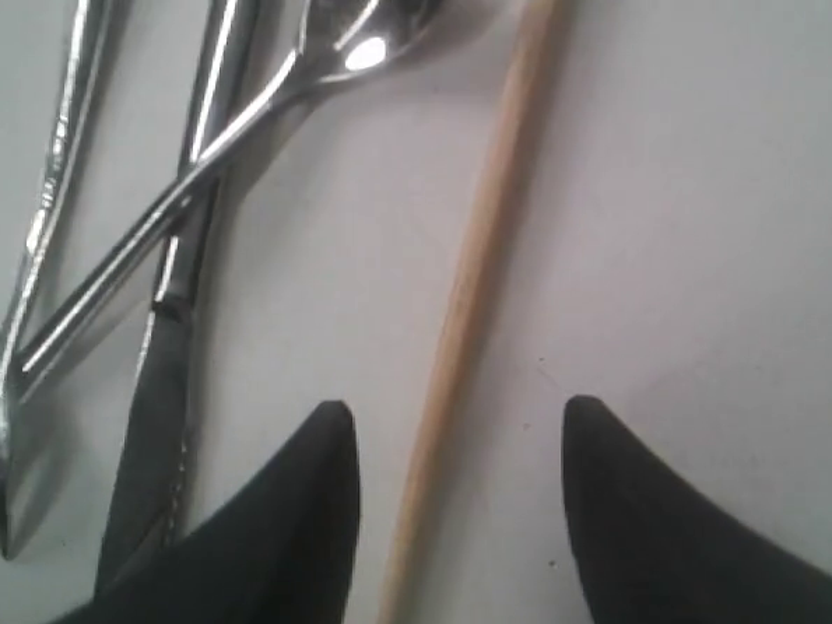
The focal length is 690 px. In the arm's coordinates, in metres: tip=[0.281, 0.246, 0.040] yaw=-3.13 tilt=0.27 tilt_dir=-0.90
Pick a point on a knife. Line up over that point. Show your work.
Knife: pixel (144, 516)
Going straight down, the gripper lands at: (469, 423)
Offset right in the image ≈ -0.077 m
Offset up in the image ≈ -0.026 m
Image right, in the arm's axes = (cos(yaw), sin(yaw)) = (cos(-3.13), sin(-3.13)) = (-1.000, -0.012)
Image up, in the arm's axes = (-sin(yaw), cos(yaw)) = (0.012, -1.000)
Move = offset right * image right + offset up * image up = -0.077 * (-1.000, -0.012) + (-0.026) * (0.012, -1.000) = (0.077, 0.027) m
Target = tip + move = (0.281, 0.246) + (0.077, 0.027) = (0.358, 0.273) m
Length of the move = sqrt(0.077^2 + 0.027^2) = 0.082 m
Lined up before moving (within 0.02 m)? 0.082 >= 0.02, so no
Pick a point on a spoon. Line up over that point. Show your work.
Spoon: pixel (350, 38)
Going straight down, the gripper lands at: (469, 423)
Offset right in the image ≈ -0.028 m
Offset up in the image ≈ 0.085 m
Image right, in the arm's axes = (cos(yaw), sin(yaw)) = (cos(-3.13), sin(-3.13)) = (-1.000, -0.012)
Image up, in the arm's axes = (-sin(yaw), cos(yaw)) = (0.012, -1.000)
Move = offset right * image right + offset up * image up = -0.028 * (-1.000, -0.012) + 0.085 * (0.012, -1.000) = (0.029, -0.085) m
Target = tip + move = (0.281, 0.246) + (0.029, -0.085) = (0.310, 0.161) m
Length of the move = sqrt(0.029^2 + (-0.085)^2) = 0.090 m
Lined up before moving (within 0.02 m)? 0.090 >= 0.02, so no
